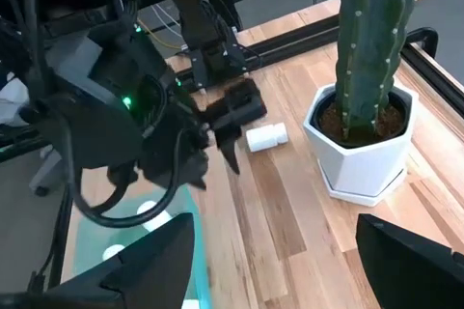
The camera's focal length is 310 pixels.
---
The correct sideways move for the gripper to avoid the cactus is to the left.
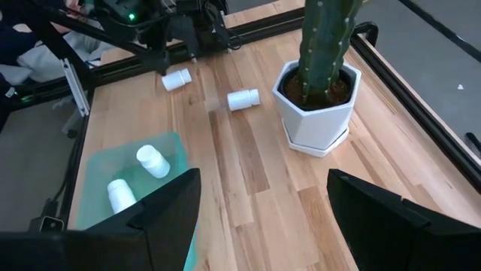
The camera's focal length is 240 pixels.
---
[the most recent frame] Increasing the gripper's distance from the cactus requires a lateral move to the left.
